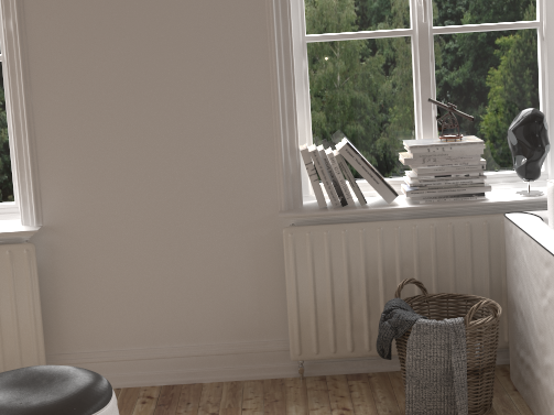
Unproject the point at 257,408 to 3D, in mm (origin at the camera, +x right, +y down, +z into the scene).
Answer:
(-73, 733, 3633)

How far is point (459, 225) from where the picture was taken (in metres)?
3.76

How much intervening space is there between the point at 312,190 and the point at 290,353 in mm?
659

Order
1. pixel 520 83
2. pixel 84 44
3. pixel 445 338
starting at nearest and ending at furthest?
pixel 445 338
pixel 84 44
pixel 520 83

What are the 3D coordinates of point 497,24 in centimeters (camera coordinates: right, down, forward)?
(89, -73, 388)

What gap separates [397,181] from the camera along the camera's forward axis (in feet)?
13.1

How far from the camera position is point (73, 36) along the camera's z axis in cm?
369

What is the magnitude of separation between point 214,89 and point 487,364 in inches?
56.0

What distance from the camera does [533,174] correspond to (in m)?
3.78

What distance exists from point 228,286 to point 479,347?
1007mm

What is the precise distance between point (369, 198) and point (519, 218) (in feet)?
2.14

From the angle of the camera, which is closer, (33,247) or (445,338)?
(445,338)

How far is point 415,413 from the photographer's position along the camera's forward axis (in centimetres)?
337

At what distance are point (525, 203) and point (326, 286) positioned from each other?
32.7 inches

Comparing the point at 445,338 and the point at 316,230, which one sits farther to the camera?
the point at 316,230

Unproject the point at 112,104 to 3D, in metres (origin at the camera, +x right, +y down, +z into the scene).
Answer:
(-0.63, -0.40, 3.74)

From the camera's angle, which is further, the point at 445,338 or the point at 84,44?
the point at 84,44

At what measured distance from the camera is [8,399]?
2.72 meters

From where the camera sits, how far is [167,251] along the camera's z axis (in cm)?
385

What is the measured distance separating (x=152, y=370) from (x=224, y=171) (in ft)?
2.78

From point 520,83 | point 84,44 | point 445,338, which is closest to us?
point 445,338

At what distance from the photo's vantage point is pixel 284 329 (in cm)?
391

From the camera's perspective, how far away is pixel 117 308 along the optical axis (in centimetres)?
389
